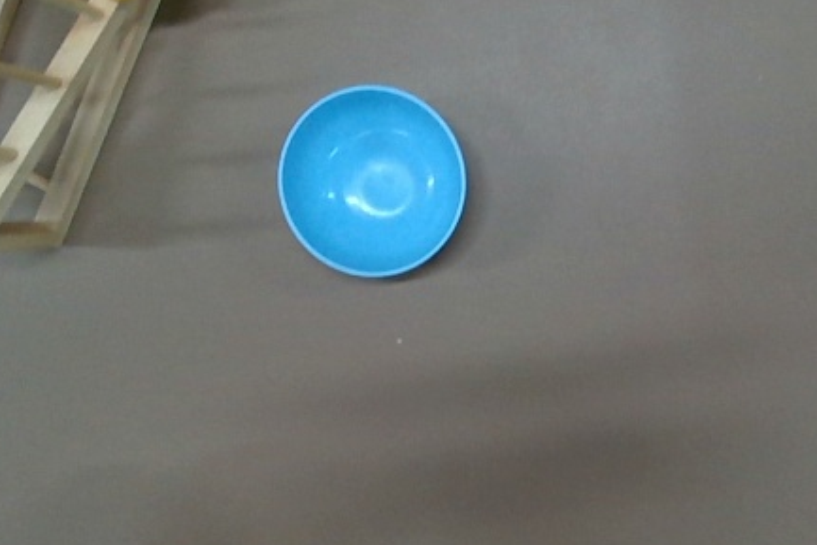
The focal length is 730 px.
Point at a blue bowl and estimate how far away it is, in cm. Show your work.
Pixel: (372, 170)
Opposite edges: (371, 85), (371, 276)
Apparent span = 276 − 85 = 191 px
Actual span ≈ 13.8 cm
Distance = focal length × actual span ÷ apparent span = 730 × 13.8 ÷ 191 = 52.7 cm
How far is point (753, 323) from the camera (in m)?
0.58
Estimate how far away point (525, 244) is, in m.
0.58
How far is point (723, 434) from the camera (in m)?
0.59
